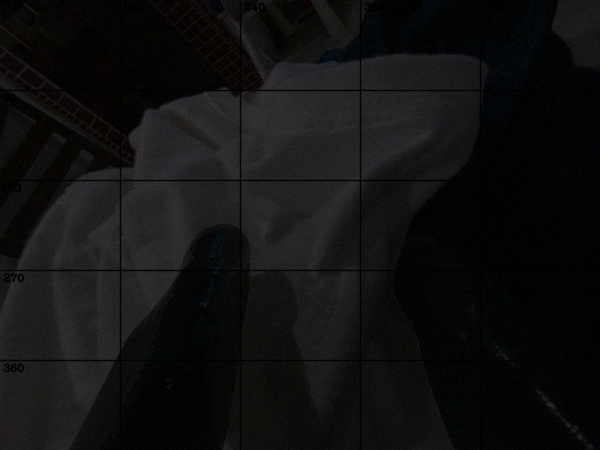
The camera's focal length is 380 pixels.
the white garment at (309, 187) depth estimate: 0.108 m
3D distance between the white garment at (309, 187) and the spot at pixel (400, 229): 0.028 m
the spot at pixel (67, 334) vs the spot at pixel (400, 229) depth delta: 0.035 m
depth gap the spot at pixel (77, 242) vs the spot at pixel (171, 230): 0.041 m
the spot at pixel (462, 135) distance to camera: 0.091 m
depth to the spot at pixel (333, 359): 0.088 m
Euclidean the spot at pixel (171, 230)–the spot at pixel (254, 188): 0.031 m
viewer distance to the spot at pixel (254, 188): 0.118 m
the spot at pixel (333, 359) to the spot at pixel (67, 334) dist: 0.102 m
